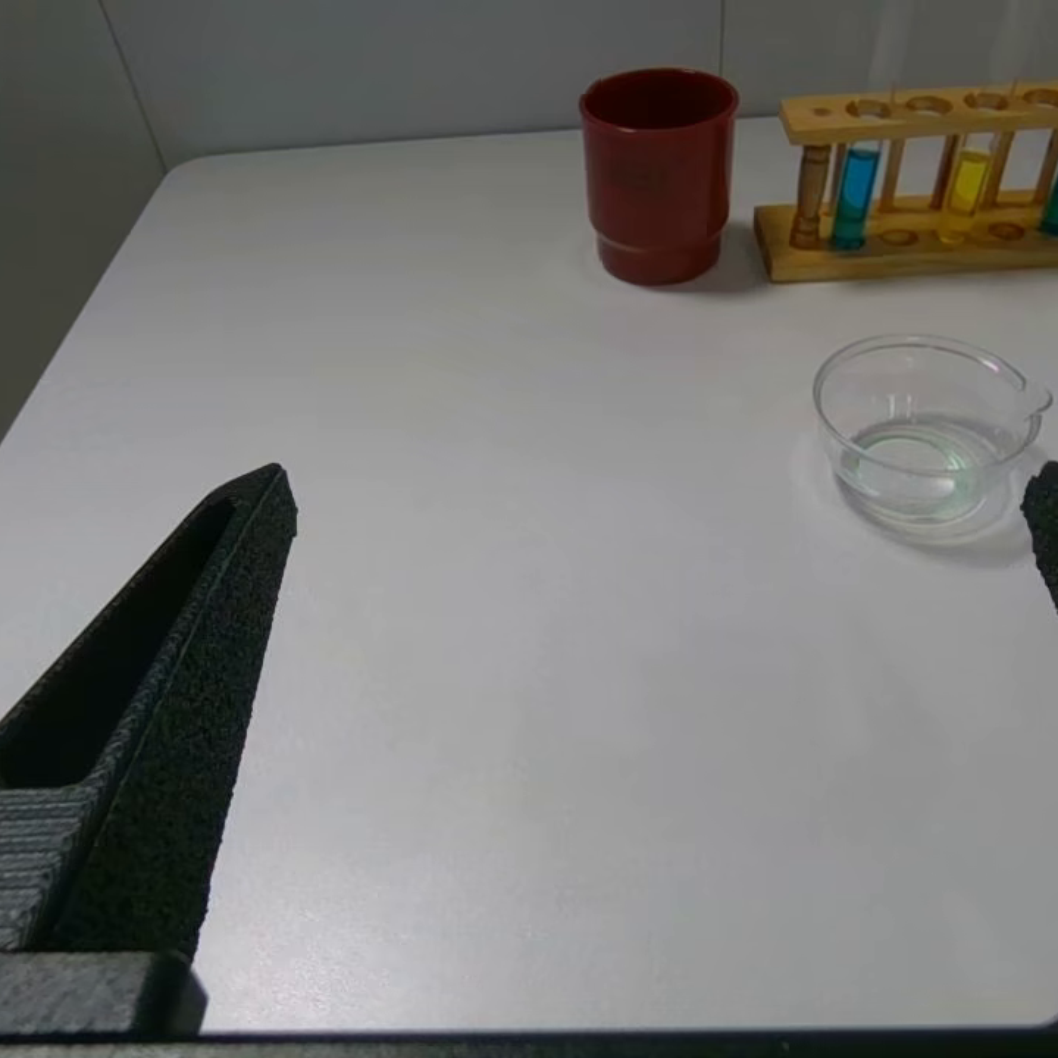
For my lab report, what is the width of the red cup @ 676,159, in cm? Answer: Just about 7.2 cm.
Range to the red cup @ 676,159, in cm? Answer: I'd estimate 46.4 cm.
